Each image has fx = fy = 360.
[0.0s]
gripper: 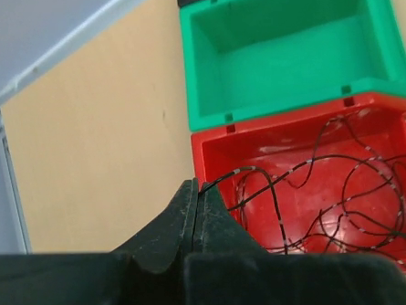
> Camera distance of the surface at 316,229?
Roughly 308 millimetres from the viewpoint.
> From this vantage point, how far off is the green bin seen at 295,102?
260 millimetres, roughly.
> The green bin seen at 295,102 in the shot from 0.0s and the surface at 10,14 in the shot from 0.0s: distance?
Somewhere around 379 millimetres.
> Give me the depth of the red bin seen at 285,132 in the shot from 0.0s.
280 millimetres or so.
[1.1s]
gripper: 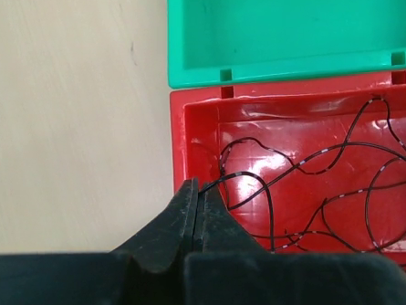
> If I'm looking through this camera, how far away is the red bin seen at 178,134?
Estimated at 207 millimetres.
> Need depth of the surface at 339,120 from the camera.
Somewhere near 253 millimetres.
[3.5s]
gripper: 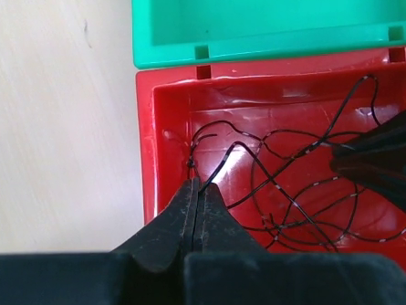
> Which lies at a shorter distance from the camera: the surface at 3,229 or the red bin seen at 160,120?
The red bin seen at 160,120 is closest.
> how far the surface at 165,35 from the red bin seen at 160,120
54 millimetres or so.
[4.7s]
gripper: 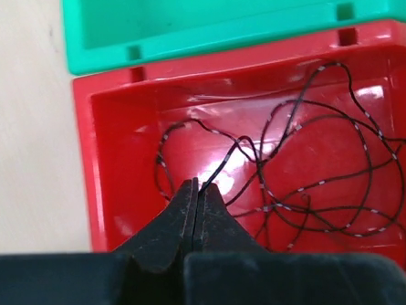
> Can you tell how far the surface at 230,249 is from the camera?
That's 79 millimetres.
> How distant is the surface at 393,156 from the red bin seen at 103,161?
About 159 millimetres.
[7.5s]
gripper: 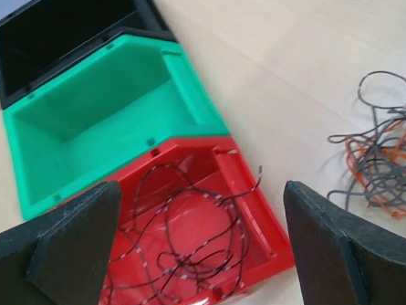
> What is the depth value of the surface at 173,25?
About 418 millimetres from the camera.
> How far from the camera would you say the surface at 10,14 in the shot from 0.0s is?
That's 442 millimetres.
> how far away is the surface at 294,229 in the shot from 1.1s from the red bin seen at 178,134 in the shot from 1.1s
That's roughly 117 millimetres.
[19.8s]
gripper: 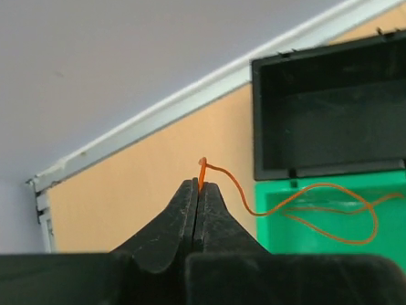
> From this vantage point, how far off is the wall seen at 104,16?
It's roughly 319 millimetres from the lens.
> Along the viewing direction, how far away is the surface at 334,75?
I'd estimate 350 millimetres.
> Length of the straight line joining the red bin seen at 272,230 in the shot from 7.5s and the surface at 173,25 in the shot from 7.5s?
Straight line: 270 millimetres.
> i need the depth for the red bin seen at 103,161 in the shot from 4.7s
The red bin seen at 103,161 in the shot from 4.7s sits about 170 millimetres away.
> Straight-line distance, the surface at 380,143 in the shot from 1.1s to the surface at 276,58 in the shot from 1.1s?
Roughly 97 millimetres in a straight line.
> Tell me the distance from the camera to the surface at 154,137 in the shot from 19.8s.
It's about 461 millimetres away.
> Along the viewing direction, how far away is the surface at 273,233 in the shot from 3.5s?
The surface at 273,233 in the shot from 3.5s sits about 238 millimetres away.
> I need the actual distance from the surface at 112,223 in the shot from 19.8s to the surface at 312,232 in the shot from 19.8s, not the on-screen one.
~246 millimetres
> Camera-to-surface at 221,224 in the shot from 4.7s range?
96 millimetres from the camera.
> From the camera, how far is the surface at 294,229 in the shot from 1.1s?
259 millimetres, roughly.
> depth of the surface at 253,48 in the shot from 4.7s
The camera is 147 millimetres from the surface at 253,48 in the shot from 4.7s.
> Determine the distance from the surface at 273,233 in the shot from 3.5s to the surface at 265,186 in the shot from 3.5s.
~31 millimetres
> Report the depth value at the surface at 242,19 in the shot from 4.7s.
About 146 millimetres.
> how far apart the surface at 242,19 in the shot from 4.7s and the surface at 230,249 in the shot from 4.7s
The distance is about 102 millimetres.
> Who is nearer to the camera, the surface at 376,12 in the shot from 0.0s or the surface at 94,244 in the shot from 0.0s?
Pretty sure it's the surface at 376,12 in the shot from 0.0s.
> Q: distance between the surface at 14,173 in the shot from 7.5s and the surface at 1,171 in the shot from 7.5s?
I get 134 millimetres.
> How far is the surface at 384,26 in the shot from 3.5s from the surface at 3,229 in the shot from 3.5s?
Roughly 288 millimetres.
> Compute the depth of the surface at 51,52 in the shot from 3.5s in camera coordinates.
The depth is 273 millimetres.
